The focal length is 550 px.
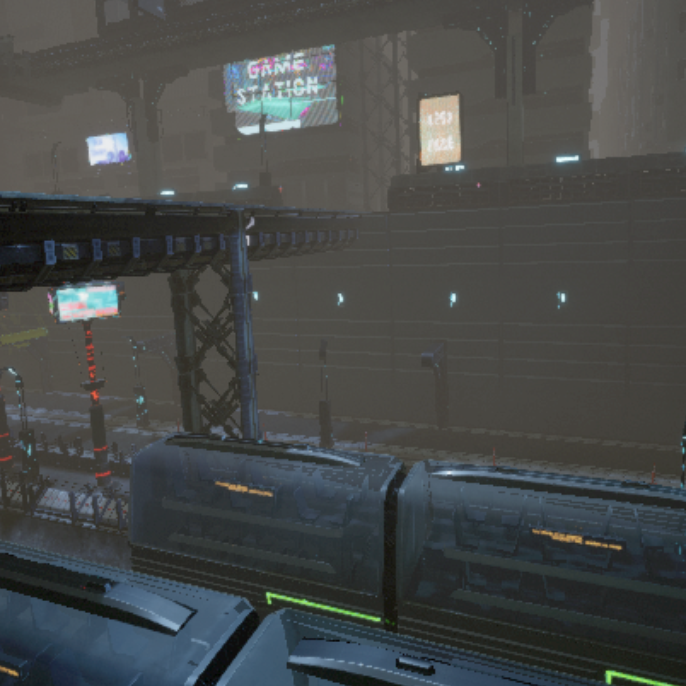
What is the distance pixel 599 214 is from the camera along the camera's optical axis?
26079mm

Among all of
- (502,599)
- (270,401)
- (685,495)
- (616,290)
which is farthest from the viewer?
(270,401)

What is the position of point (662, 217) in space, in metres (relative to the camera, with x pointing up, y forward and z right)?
(5.95, 25.34, 15.03)

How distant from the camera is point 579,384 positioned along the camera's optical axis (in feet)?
92.2

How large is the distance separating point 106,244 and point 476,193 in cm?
2069

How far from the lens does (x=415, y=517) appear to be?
15.0 m

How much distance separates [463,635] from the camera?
13367mm

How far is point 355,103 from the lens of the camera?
139 ft

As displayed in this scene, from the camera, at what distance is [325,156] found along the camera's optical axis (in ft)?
140

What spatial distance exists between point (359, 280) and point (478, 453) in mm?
11456

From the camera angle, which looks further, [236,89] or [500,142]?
[236,89]

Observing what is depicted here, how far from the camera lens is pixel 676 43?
115ft

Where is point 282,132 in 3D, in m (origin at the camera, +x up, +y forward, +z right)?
(16.73, 42.02, -4.79)

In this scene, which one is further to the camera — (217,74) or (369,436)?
(217,74)

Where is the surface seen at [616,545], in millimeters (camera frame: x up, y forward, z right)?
(-4211, 11843, 5762)

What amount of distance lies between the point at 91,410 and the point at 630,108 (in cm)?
5987

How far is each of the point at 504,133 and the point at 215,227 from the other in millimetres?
26550

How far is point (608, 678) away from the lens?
1232 centimetres

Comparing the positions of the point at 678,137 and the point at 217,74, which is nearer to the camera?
the point at 678,137

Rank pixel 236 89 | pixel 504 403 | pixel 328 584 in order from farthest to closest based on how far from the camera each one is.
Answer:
pixel 236 89 → pixel 504 403 → pixel 328 584

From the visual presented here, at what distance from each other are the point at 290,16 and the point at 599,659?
107 ft

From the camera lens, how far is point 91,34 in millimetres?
52198

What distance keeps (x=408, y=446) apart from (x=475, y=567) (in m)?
12.9
